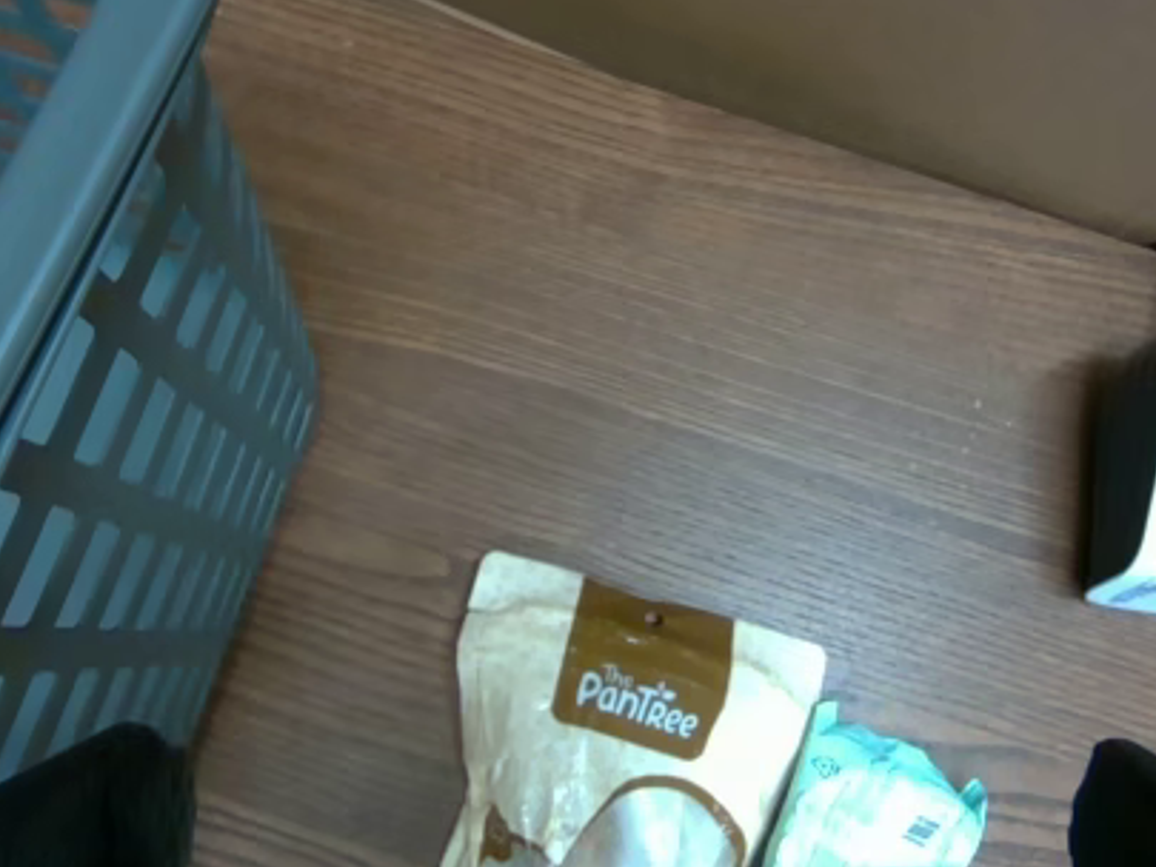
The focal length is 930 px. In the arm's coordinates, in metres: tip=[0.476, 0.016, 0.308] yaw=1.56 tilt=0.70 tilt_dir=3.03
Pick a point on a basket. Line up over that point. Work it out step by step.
Basket: pixel (15, 369)
Going straight down, the gripper lands at: (559, 708)
Offset right in the image ≈ -0.087 m
Offset up in the image ≈ 0.053 m
Image right, in the arm's axes = (cos(yaw), sin(yaw)) = (cos(1.56), sin(1.56)) = (0.011, 1.000)
Image up, in the arm's axes = (-sin(yaw), cos(yaw)) = (-1.000, 0.011)
Move = offset right × image right + offset up × image up = -0.087 × (0.011, 1.000) + 0.053 × (-1.000, 0.011) = (-0.054, -0.086) m
New position = tip + move = (0.476, 0.016) + (-0.054, -0.086) = (0.422, -0.070) m
Length of the move = √((-0.054)² + (-0.086)²) = 0.102 m
Lined up to begin with (within 0.02 m)? 0.102 ≥ 0.02, so no
